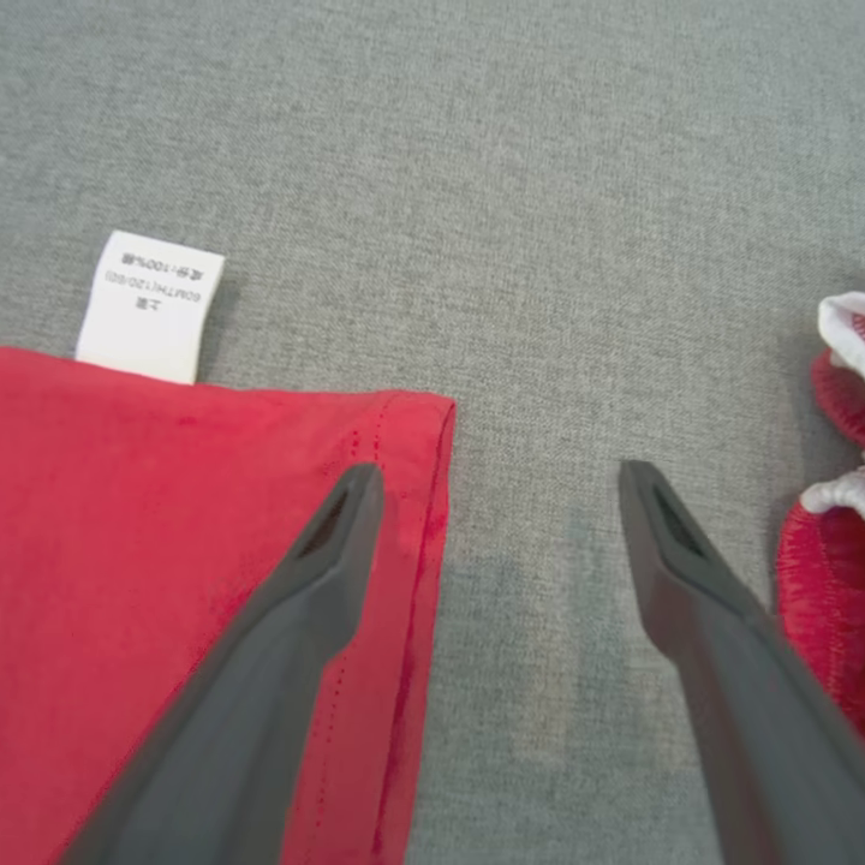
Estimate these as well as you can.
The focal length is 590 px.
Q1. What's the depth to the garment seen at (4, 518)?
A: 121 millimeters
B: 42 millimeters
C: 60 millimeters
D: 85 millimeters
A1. A

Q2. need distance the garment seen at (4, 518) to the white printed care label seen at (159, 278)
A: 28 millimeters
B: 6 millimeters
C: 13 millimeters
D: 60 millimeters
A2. D

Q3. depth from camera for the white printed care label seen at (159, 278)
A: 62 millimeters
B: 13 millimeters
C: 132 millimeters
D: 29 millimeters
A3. C

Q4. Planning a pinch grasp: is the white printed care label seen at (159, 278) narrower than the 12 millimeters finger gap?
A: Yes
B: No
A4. B

